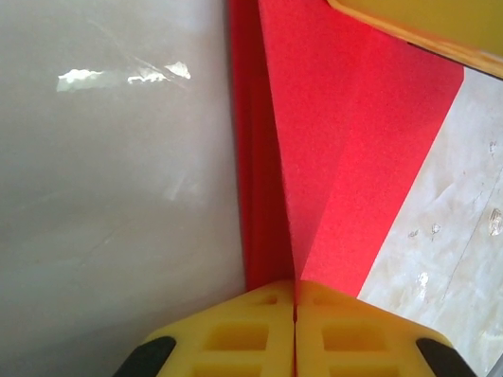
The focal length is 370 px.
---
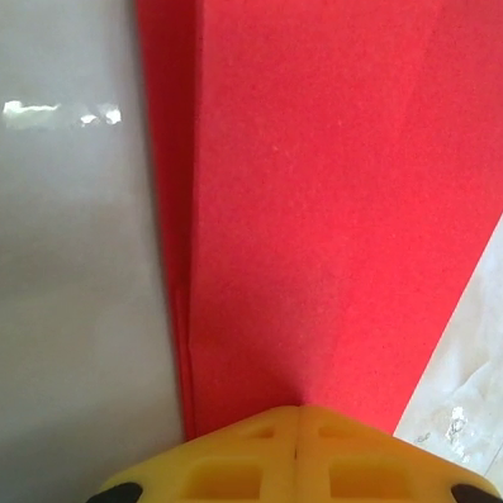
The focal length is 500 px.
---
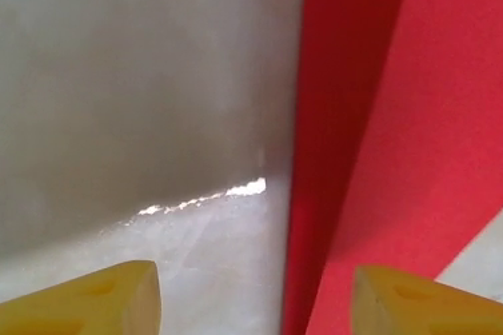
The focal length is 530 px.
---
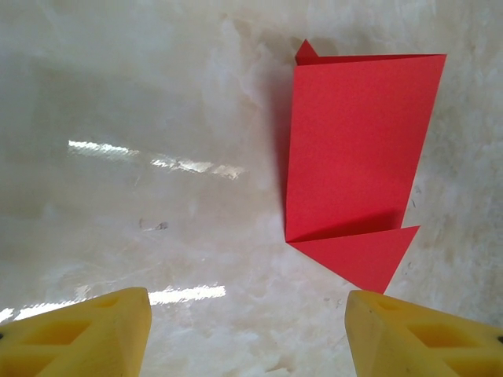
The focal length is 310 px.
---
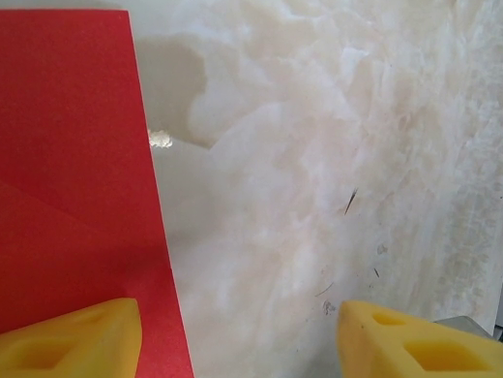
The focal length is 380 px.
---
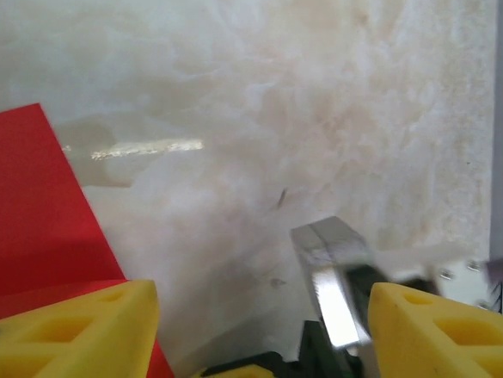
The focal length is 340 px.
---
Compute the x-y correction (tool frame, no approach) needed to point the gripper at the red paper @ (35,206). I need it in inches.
Left 3.0 in, then up 0.5 in.
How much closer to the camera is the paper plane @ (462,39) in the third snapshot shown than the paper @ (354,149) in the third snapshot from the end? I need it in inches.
1.8 in.
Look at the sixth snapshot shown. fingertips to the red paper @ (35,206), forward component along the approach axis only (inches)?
1.0 in.
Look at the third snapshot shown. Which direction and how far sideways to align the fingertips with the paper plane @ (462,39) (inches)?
Right 1.9 in.
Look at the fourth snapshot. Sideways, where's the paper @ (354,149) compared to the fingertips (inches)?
Right 2.2 in.
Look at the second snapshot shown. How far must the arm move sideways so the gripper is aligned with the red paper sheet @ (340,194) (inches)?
Right 0.3 in.
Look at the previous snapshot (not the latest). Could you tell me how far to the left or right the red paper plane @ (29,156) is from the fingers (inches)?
Left 1.6 in.
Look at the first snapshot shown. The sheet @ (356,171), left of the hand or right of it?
Right.
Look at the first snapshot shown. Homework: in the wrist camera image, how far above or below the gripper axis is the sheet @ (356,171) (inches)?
Up 0.9 in.
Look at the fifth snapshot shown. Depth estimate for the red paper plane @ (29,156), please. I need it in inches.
2.9 in.
